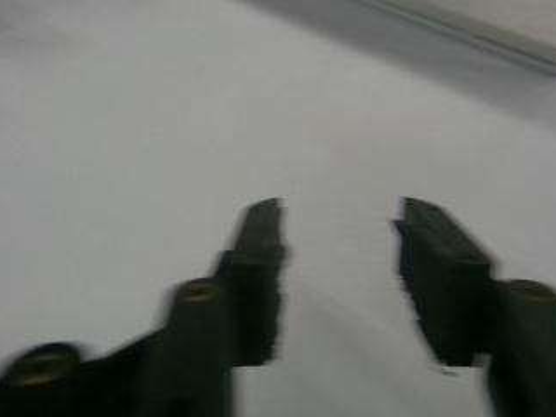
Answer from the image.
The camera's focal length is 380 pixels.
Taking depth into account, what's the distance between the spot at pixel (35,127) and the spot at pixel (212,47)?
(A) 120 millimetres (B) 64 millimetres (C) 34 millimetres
A

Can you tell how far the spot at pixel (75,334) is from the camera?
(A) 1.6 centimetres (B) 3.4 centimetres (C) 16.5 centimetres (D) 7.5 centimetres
C

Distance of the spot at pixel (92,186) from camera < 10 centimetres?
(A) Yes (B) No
B

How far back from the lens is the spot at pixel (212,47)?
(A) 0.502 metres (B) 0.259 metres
B

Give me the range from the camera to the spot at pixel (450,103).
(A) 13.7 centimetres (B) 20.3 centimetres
B

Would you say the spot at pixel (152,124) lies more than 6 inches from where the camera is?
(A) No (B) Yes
B

